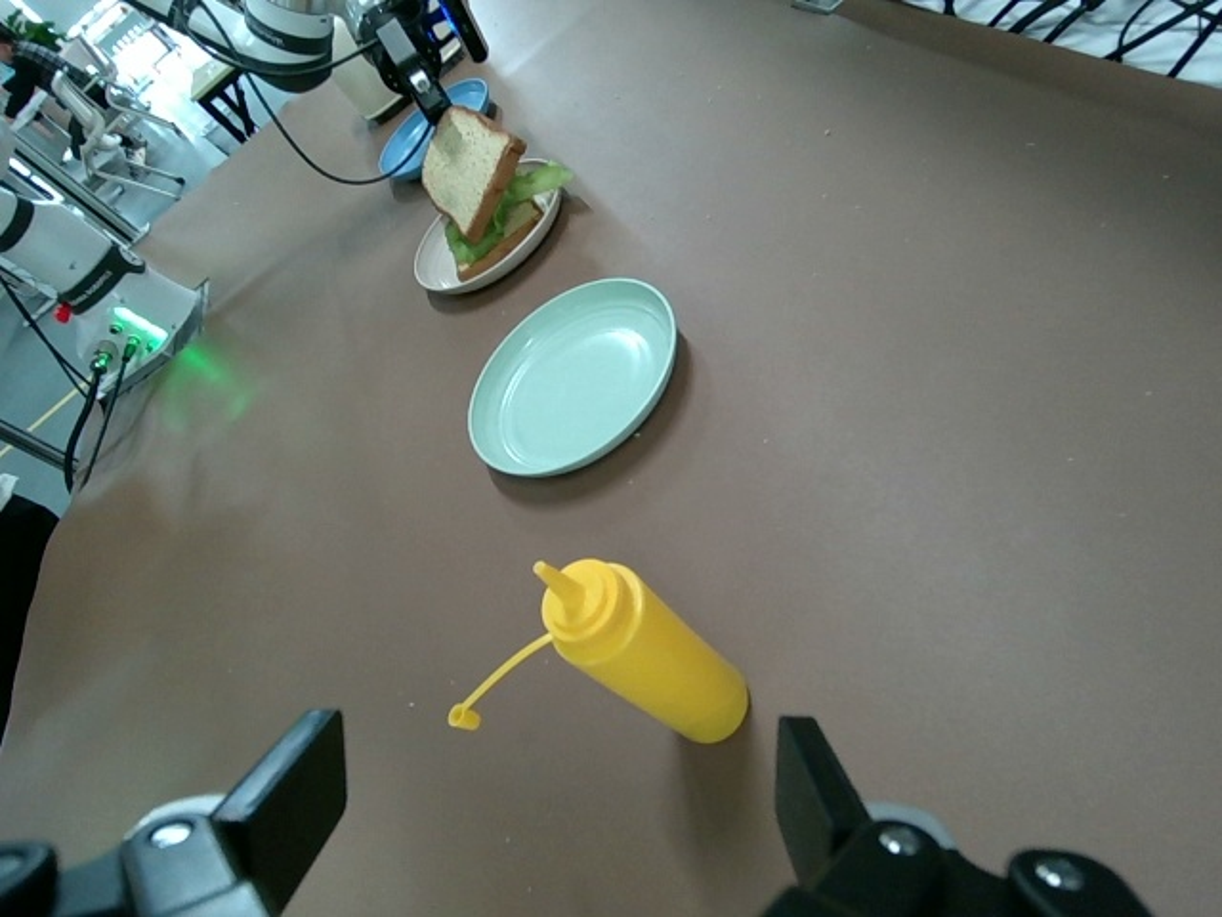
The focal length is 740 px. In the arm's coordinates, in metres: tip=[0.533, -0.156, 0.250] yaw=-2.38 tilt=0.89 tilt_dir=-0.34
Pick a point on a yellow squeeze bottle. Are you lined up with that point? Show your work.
Yellow squeeze bottle: pixel (608, 625)
Going straight down, the gripper lands at: (859, 874)
Gap right in the image: about -0.049 m
Gap up in the image: about 0.079 m
Image right, in the arm's axes = (cos(yaw), sin(yaw)) = (cos(-2.38), sin(-2.38)) = (-0.724, -0.690)
Image up, in the arm's axes = (-sin(yaw), cos(yaw)) = (0.690, -0.724)
Move = gap right * image right + gap up * image up = -0.049 * (-0.724, -0.690) + 0.079 * (0.690, -0.724) = (0.090, -0.023) m
New position = tip + move = (0.533, -0.156) + (0.090, -0.023) = (0.623, -0.179) m
Distance to move = sqrt(0.090^2 + (-0.023)^2) = 0.093 m
Lined up (within 0.02 m)? 0.093 >= 0.02, so no
